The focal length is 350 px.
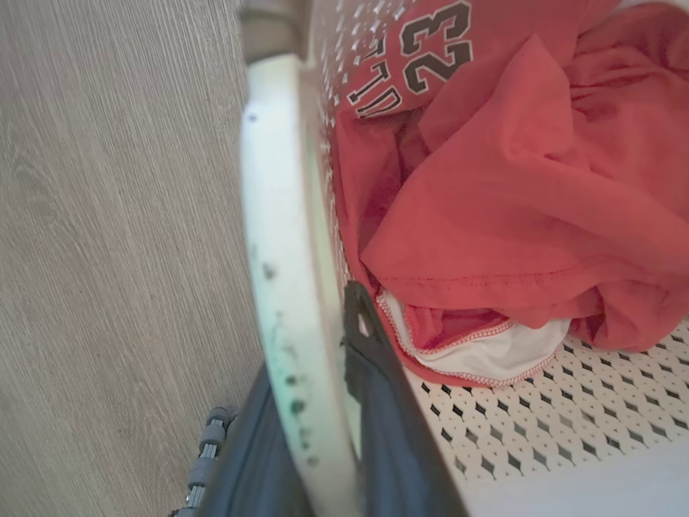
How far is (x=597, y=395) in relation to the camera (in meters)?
0.173

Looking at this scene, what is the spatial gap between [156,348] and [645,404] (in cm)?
41.2

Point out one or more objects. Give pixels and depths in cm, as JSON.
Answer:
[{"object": "red jersey", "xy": [529, 180], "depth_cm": 12.4}]

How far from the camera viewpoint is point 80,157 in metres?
0.331

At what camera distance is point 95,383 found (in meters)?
0.378

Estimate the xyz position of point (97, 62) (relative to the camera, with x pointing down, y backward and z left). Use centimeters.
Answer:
(-18.8, -31.7, 23.7)

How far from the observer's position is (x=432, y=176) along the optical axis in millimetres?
136

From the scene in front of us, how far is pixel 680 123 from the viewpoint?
0.488ft

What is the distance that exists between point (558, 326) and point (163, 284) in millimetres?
355

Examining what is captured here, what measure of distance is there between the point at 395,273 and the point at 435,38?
98 mm

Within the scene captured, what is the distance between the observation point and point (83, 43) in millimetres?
312

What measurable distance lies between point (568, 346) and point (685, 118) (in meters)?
0.124

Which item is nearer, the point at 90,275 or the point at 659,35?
the point at 659,35

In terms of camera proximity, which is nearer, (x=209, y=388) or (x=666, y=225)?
(x=666, y=225)

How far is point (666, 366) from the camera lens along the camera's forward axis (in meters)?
0.182

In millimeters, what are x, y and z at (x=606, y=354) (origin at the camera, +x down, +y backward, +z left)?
(53, -191, -143)

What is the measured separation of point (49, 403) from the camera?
376 millimetres
